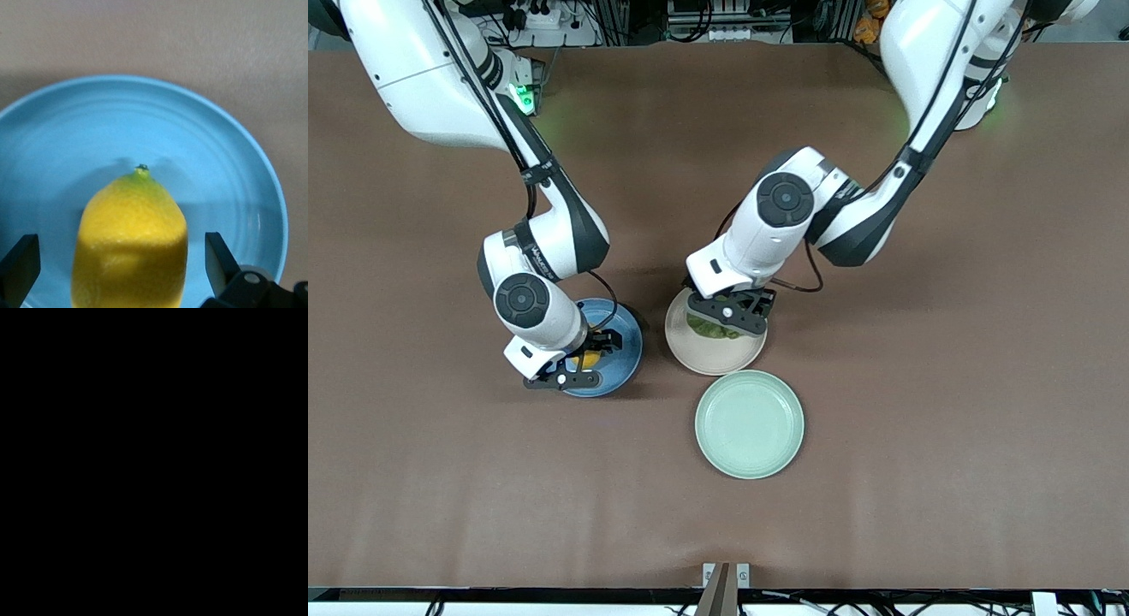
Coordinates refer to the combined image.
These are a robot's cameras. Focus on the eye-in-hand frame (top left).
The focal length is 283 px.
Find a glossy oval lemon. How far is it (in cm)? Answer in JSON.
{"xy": [131, 242], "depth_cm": 13.3}
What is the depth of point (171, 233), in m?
0.141
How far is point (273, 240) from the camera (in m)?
0.162
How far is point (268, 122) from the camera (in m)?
0.179
